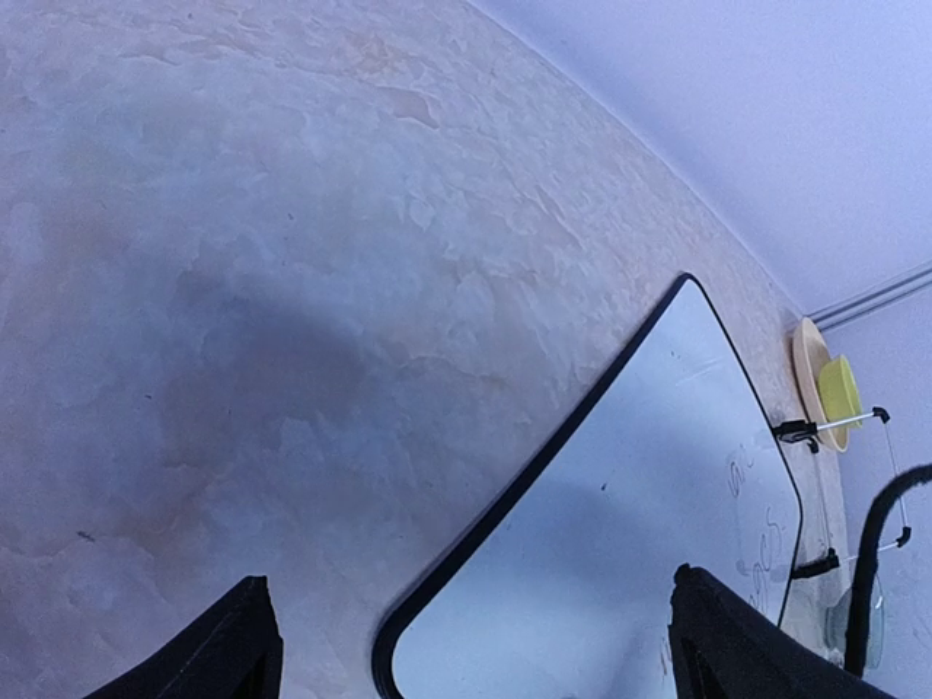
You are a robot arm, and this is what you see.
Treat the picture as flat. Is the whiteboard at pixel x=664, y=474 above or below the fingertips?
above

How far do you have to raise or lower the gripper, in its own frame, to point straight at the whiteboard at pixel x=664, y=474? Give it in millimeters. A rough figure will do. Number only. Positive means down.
117

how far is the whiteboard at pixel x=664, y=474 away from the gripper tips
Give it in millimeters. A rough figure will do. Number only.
246

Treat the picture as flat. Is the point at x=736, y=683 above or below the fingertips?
below

